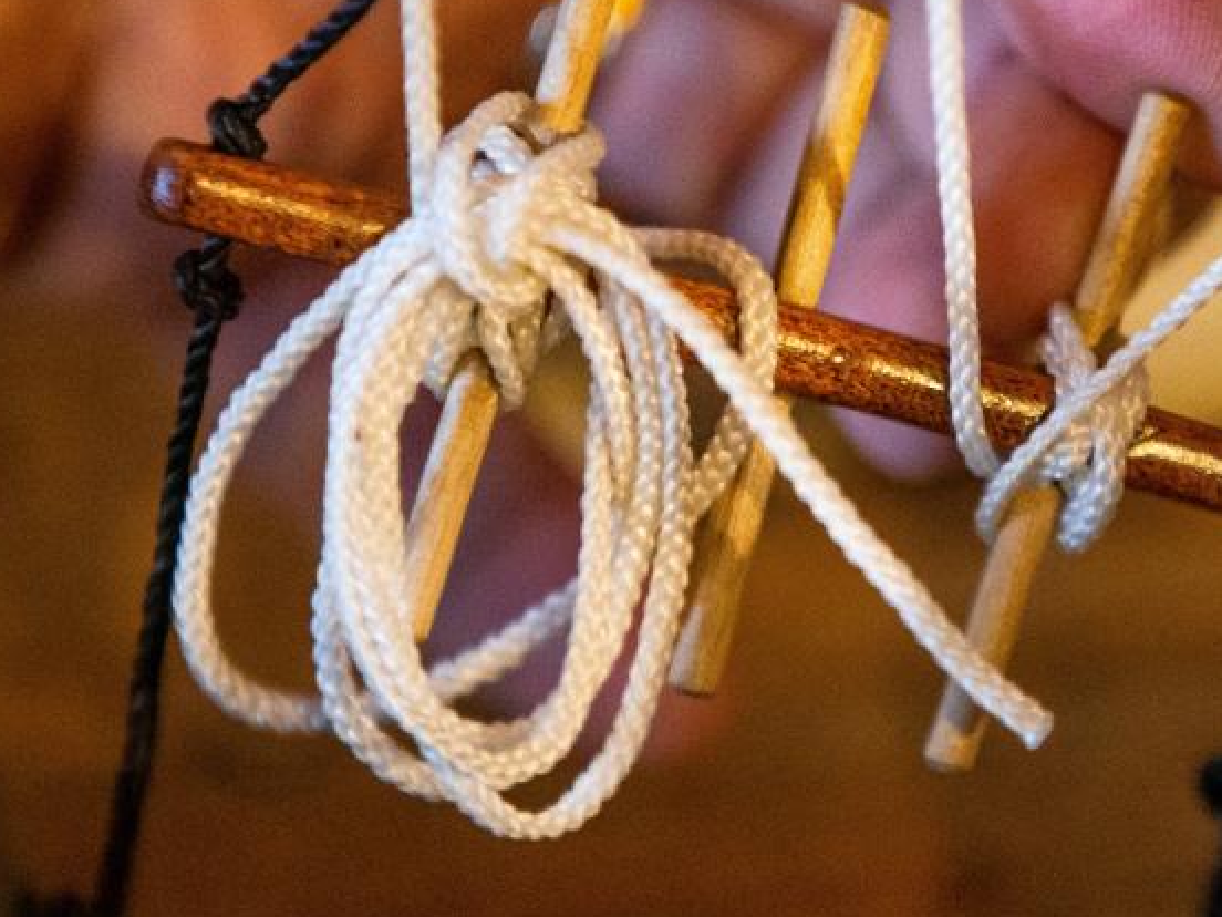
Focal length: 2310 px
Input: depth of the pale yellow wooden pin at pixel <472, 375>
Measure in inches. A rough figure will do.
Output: About 4in
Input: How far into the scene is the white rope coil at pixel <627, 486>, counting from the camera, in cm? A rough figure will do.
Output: About 11cm
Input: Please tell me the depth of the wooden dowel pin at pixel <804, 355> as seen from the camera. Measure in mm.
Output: About 110mm
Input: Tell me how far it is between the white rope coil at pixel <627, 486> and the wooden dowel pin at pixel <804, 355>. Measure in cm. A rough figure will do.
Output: About 1cm
